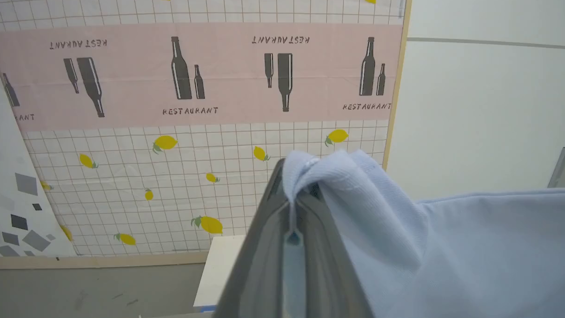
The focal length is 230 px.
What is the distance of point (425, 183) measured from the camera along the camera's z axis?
43.68 inches

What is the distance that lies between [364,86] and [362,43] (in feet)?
0.43

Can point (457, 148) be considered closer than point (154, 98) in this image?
No

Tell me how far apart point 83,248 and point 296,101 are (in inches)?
40.10

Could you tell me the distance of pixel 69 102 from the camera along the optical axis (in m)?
0.66

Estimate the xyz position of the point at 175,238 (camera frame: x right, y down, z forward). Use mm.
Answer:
(-424, 314, 906)

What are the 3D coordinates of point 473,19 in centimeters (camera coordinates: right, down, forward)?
(73.4, -53.4, 80.2)

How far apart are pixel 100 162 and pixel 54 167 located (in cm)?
16.0

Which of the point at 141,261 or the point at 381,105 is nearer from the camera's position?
the point at 381,105

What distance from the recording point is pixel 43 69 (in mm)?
610

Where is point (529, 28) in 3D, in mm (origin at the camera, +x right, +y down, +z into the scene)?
(1011, -534, 828)

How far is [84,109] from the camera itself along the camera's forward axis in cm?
67.1

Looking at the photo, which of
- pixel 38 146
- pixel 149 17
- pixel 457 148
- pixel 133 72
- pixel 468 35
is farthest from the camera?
pixel 457 148

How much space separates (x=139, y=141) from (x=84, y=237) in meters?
0.49

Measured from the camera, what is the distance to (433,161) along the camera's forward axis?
3.477ft

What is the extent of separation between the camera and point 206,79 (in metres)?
0.68

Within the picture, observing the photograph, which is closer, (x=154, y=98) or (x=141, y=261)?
(x=154, y=98)

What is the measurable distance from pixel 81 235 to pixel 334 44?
115.9 cm

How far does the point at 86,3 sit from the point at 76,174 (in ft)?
1.76

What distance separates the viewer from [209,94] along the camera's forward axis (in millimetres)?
694

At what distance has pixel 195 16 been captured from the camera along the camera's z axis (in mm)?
605

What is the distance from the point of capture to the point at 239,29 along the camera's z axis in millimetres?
631

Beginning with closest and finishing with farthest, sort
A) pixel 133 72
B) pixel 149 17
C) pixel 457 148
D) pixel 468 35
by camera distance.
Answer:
pixel 149 17 → pixel 133 72 → pixel 468 35 → pixel 457 148
